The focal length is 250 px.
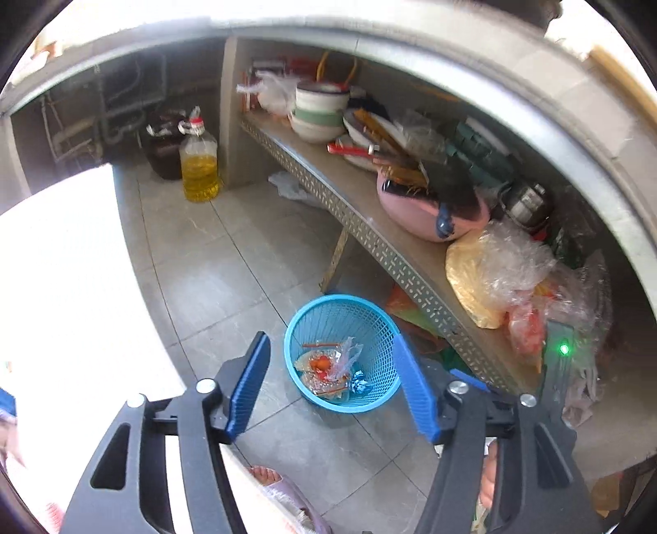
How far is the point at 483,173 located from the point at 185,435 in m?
0.722

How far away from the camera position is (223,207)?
36.18 inches

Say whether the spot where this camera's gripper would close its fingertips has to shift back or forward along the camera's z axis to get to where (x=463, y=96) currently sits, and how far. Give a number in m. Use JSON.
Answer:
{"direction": "forward", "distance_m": 0.075}

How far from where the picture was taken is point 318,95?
0.522 metres

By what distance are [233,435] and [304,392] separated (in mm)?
378

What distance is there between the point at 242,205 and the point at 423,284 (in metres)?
0.794

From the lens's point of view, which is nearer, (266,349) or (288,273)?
(266,349)

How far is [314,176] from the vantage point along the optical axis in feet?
1.788

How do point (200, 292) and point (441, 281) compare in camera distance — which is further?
point (200, 292)

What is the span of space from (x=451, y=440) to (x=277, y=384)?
61.7cm

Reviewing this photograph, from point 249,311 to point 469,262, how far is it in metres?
0.580

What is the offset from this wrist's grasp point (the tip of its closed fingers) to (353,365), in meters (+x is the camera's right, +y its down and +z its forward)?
(0.065, 0.200, 0.511)

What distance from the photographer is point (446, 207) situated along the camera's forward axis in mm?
375

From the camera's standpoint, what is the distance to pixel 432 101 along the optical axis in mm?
600

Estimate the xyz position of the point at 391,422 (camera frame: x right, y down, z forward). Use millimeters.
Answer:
(170, 402, 600)

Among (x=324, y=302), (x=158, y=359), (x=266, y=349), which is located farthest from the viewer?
(x=324, y=302)

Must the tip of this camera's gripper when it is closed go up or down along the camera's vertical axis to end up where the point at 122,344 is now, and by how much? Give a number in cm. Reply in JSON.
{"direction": "down", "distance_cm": 2.1}

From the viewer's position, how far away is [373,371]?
58.2cm

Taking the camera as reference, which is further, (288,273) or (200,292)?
(288,273)

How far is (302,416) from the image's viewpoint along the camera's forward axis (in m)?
0.568

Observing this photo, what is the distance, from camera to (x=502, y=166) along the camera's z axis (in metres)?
0.497

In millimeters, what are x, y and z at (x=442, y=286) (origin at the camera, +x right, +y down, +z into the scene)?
(205, 17, 425)

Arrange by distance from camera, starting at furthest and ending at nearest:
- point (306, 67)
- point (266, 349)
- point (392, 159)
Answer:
1. point (306, 67)
2. point (392, 159)
3. point (266, 349)

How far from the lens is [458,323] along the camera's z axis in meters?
0.391

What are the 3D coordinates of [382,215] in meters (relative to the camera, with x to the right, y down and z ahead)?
(0.110, -0.126, 0.503)

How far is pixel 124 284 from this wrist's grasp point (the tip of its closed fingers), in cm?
20.2

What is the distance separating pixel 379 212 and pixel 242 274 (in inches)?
18.82
